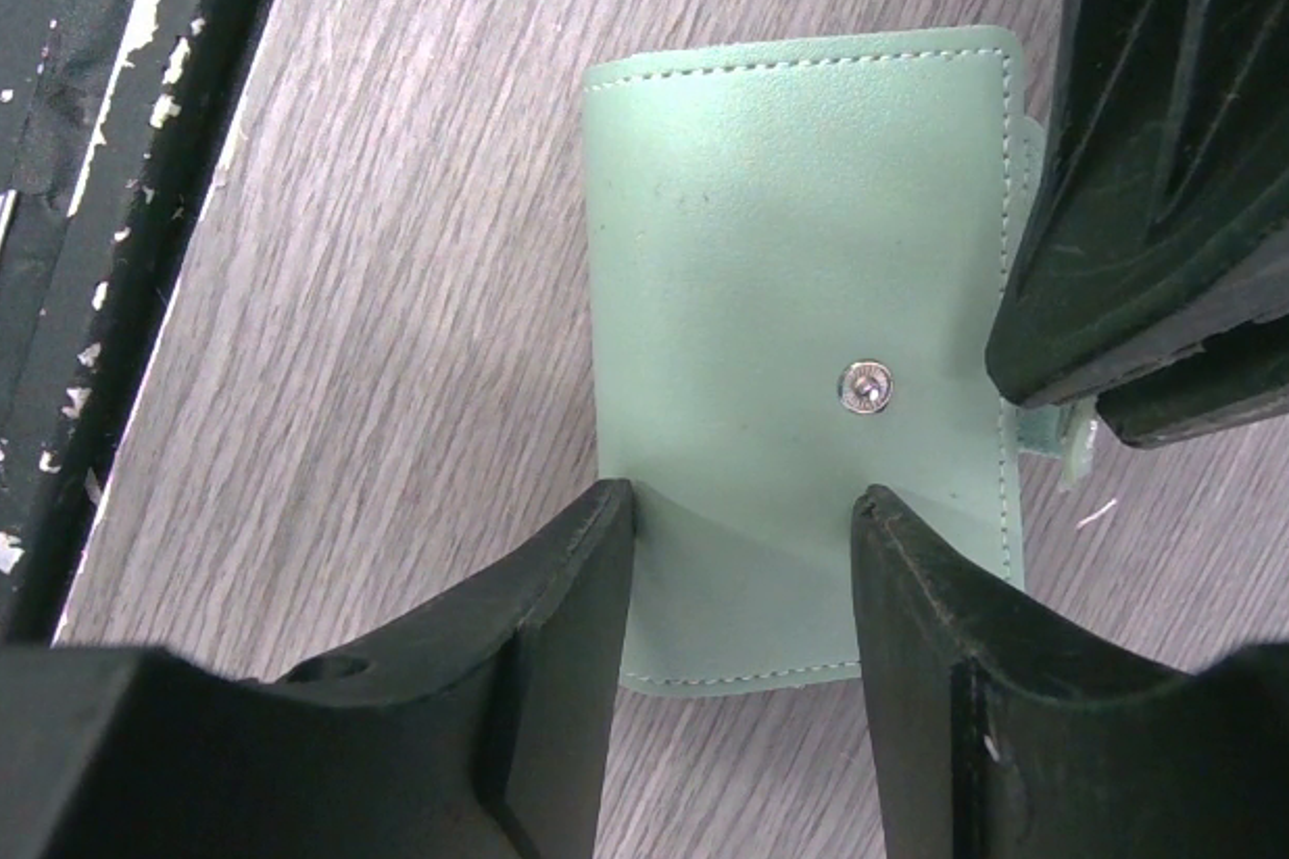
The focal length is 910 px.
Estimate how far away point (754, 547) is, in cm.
14.8
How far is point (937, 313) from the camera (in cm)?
14.2
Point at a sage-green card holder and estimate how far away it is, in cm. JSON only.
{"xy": [812, 165], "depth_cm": 13.7}
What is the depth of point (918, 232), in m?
0.139
